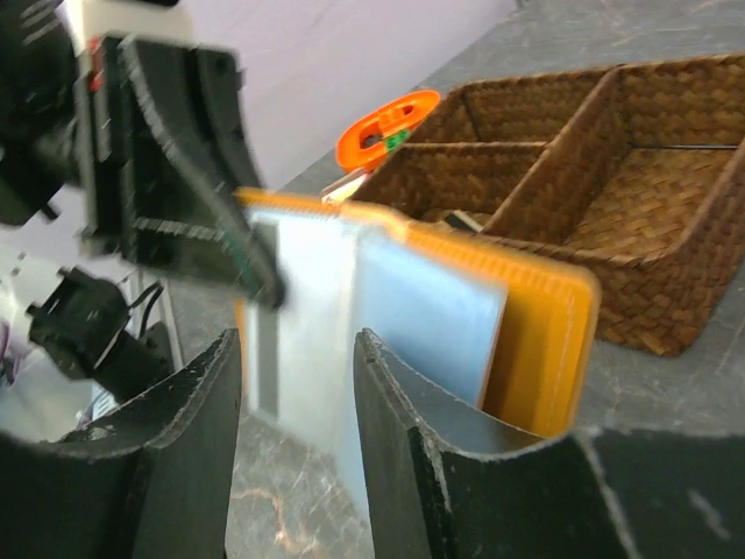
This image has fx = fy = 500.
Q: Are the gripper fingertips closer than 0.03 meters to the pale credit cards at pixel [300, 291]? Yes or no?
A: No.
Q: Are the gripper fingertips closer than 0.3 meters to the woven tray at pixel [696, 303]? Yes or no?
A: Yes.
